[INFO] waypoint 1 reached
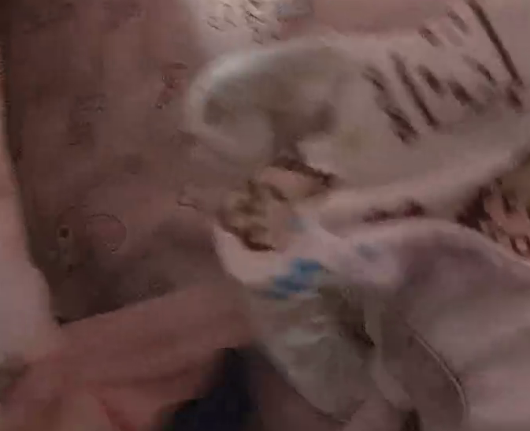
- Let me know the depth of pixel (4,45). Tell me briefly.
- 20.2 centimeters, roughly.
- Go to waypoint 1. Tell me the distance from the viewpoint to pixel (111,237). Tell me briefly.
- Looks like 17.4 centimeters.
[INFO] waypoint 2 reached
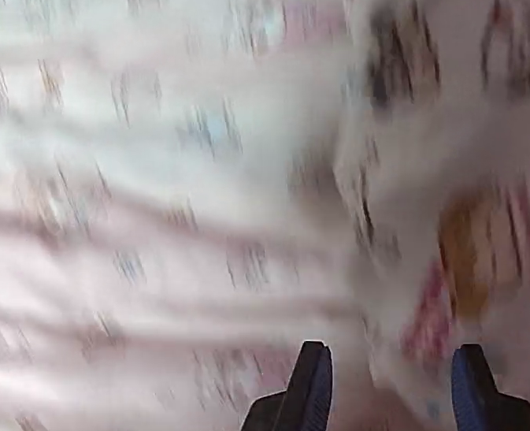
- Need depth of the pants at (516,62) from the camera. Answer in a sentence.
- That's 12.4 centimeters.
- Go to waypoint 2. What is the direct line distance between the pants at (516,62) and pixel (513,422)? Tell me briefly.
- Approximately 10.1 centimeters.
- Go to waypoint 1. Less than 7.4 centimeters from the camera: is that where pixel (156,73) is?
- nope
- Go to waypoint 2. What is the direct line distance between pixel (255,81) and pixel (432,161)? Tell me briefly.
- roughly 8.5 centimeters
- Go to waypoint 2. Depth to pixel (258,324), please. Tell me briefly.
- 18.0 centimeters.
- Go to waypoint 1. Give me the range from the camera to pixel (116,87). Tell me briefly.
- Roughly 17.4 centimeters.
